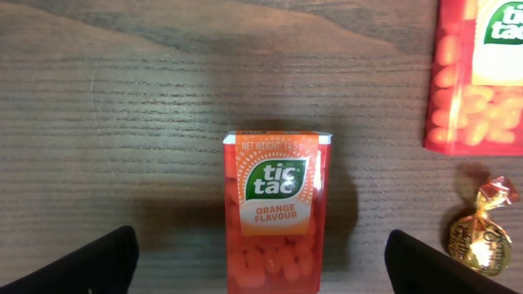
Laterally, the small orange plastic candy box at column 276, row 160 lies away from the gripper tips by 0.6 cm right.
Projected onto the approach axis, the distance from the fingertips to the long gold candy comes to 1.6 cm.
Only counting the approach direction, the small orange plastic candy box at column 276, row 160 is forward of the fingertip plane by 1.1 cm.
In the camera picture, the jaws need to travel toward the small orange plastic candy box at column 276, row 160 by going up.
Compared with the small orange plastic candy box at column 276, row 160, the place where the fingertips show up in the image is lower.
